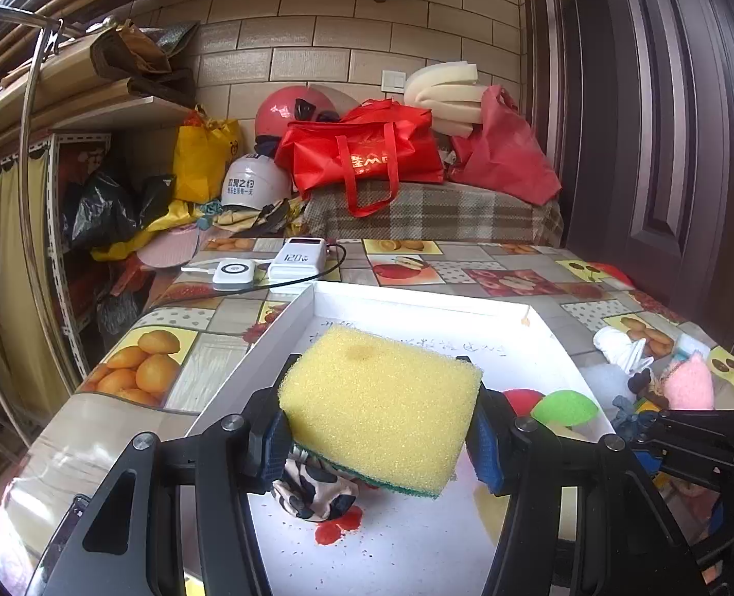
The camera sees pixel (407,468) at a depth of 3.0 inches.
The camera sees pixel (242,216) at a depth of 30.5 inches.
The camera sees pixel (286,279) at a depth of 15.9 inches.
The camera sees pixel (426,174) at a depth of 30.2 inches.
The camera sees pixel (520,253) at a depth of 25.7 inches.
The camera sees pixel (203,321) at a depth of 12.6 inches.
